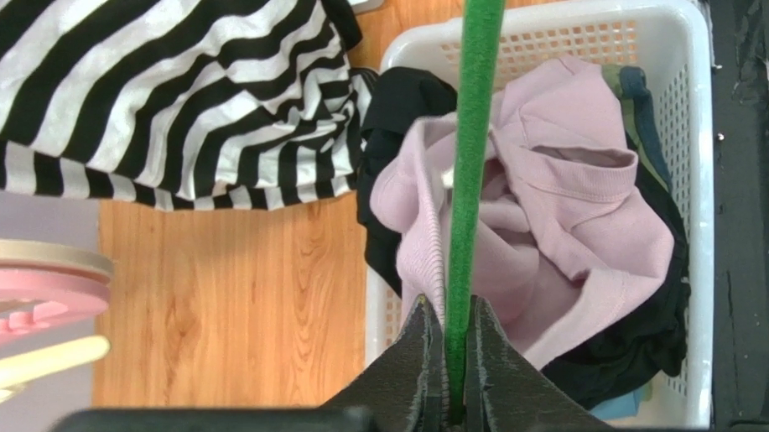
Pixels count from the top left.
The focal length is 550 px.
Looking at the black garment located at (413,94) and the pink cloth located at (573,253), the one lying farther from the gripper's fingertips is the black garment.
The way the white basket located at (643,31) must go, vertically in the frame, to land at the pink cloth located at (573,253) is down.
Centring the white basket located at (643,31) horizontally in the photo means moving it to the left.
